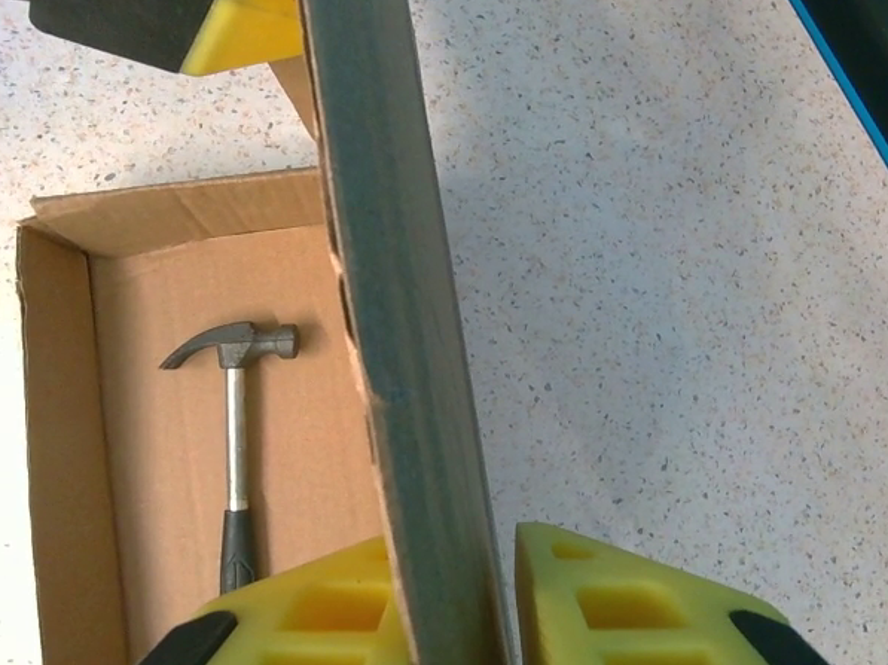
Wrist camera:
The left-right offset of the blue edge strip with respect to the end effector is 220 millimetres to the right.
Right now, the hammer is 225 millimetres from the gripper tips.
The approach-axis offset between the TCP and the box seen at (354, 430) is 175 millimetres.
Relative to the camera, the blue edge strip sits at a depth of 357 millimetres.
In the end effector frame, the vertical misalignment between the approach axis and the blue edge strip is 66 millimetres up.
In this image, the box sits on the gripper's left.
